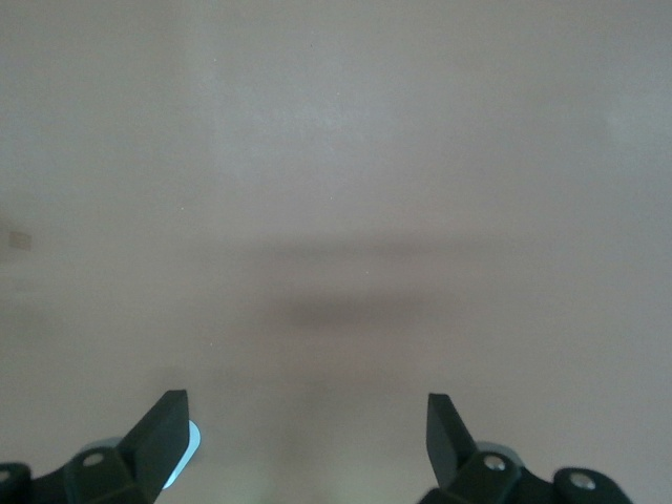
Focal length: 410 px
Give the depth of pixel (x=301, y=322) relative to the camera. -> about 601 mm
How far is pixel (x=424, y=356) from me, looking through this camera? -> about 615 mm
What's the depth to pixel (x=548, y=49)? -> about 535 mm
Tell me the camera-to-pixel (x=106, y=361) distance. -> about 606 mm
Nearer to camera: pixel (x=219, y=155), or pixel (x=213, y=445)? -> pixel (x=219, y=155)
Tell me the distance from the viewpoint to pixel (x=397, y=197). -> about 569 mm
